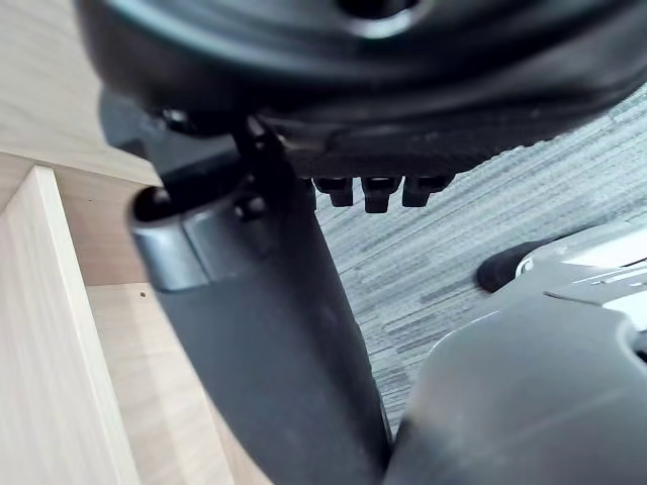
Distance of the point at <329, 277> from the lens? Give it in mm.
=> 70 mm
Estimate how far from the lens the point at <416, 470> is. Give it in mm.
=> 80 mm
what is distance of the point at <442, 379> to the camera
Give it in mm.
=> 103 mm
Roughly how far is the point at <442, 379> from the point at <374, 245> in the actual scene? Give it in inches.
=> 21.1 in
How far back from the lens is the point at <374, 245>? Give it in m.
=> 0.634 m
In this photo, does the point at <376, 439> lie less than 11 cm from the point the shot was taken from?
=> yes
